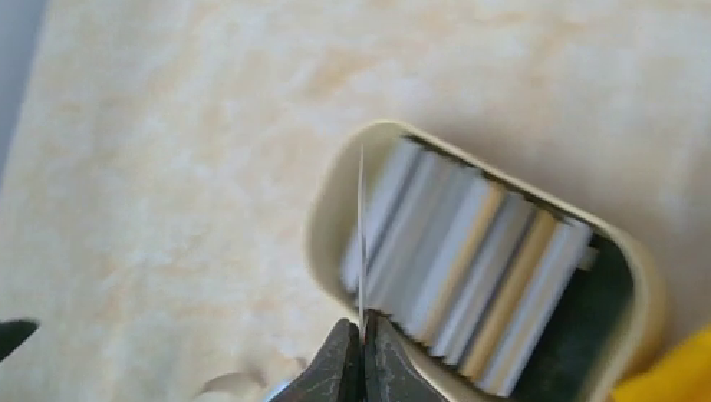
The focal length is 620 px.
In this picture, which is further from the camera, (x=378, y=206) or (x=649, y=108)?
(x=378, y=206)

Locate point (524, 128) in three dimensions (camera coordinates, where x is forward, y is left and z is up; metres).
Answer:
(0.323, -0.088, 0.037)

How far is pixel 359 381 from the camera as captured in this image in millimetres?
103

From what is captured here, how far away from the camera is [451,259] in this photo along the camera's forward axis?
298mm

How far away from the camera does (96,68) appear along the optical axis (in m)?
0.685

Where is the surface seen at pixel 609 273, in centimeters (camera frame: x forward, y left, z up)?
(26.1, -11.0, -3.1)

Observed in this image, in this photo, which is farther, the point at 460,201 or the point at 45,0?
the point at 45,0

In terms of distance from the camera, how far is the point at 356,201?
0.360 m

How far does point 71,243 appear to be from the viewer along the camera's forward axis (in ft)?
2.149

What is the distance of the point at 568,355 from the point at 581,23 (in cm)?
16.5

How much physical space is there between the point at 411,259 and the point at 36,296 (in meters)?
0.546

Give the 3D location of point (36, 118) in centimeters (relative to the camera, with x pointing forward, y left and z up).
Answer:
(77.7, 38.7, 9.9)

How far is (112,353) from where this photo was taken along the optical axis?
22.04 inches

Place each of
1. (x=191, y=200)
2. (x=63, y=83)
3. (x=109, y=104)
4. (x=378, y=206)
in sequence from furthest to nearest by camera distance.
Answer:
(x=63, y=83)
(x=109, y=104)
(x=191, y=200)
(x=378, y=206)

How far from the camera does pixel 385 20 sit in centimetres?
40.6

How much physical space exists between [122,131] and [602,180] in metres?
0.479

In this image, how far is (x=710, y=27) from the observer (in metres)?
0.271

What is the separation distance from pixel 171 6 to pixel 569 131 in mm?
428

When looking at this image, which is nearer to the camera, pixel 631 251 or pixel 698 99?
pixel 631 251

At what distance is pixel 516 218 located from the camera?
281 millimetres

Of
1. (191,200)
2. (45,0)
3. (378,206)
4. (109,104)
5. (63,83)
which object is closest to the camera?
(378,206)

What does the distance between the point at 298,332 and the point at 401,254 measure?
12.9cm

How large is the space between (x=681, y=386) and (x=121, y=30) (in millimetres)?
618
